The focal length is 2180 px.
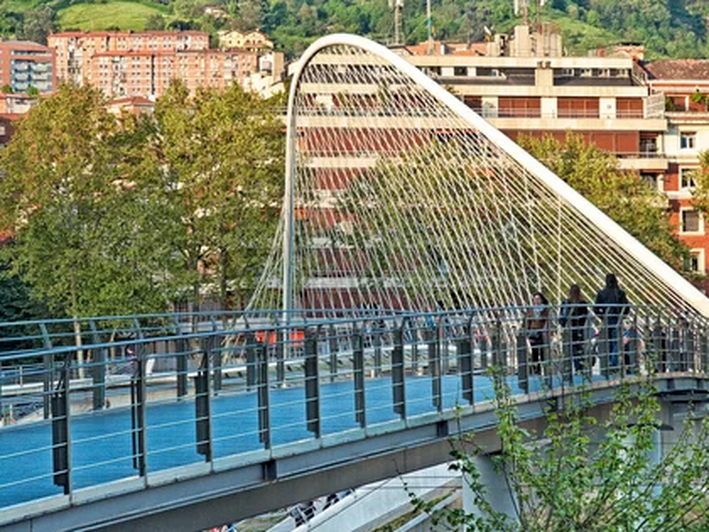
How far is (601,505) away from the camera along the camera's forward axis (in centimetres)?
1981

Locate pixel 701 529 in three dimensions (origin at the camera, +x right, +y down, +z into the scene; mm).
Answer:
(3437, 2609, 21688)

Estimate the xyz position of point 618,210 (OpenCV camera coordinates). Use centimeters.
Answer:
(896, -189, 7421)

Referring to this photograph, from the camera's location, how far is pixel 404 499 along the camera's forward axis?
119ft

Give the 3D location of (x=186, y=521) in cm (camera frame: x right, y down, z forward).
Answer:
(-125, 190, 1622)

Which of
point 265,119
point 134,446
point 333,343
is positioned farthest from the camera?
point 265,119

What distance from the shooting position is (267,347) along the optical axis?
16915mm

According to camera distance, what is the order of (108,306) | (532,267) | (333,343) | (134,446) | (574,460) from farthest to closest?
(108,306) > (532,267) > (333,343) > (574,460) > (134,446)

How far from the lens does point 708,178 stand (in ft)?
245

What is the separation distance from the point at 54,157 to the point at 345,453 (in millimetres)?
57485

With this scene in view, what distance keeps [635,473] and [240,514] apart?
461 centimetres

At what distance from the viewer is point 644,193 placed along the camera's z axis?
77.2m

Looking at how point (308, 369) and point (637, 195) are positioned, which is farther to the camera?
point (637, 195)

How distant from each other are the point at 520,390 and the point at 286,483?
6.84 metres

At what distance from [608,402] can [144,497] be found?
13.0 meters

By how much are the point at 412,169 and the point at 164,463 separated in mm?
35296

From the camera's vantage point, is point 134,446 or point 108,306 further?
point 108,306

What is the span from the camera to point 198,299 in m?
70.6

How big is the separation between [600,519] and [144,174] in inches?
2122

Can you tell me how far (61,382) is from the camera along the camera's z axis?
14232 millimetres

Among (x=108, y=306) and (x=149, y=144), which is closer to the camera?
(x=108, y=306)

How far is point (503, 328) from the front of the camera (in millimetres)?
23921

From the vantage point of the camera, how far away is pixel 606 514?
20.3 meters
